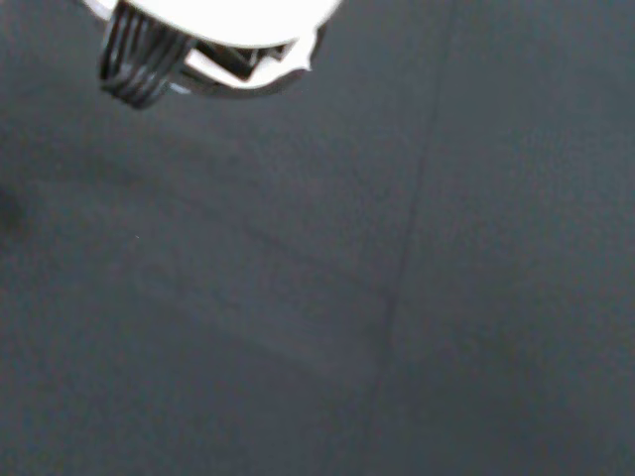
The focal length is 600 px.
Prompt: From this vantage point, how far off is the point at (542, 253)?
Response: 0.440 metres.

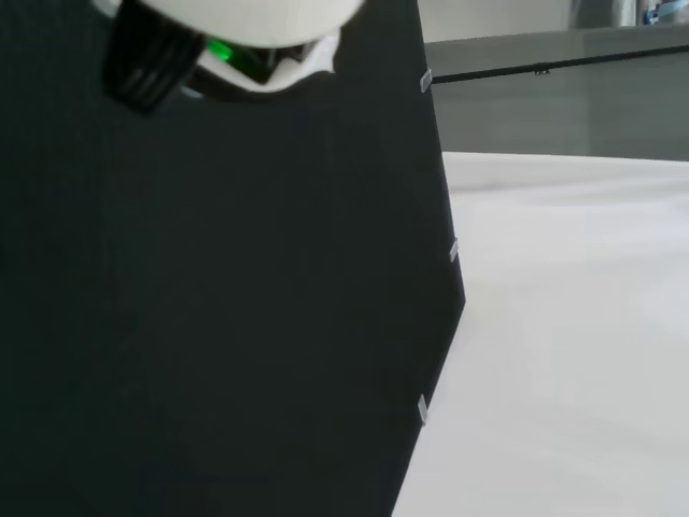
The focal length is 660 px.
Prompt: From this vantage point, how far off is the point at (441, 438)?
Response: 0.914 metres.

